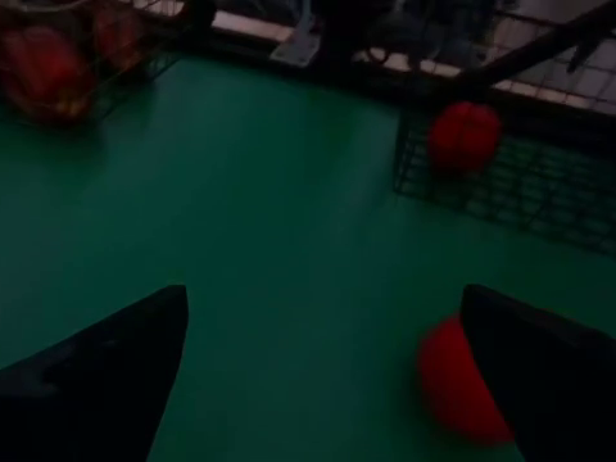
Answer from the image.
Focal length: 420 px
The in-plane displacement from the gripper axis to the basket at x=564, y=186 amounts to 27.8 centimetres to the right and 4.6 centimetres down.
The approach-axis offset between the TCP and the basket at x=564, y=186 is 33.3 centimetres.
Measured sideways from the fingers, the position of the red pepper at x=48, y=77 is 22.1 centimetres to the left.
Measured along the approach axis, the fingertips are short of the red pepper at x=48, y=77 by 28.3 centimetres.
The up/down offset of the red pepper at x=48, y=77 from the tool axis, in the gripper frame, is 6.1 centimetres up.
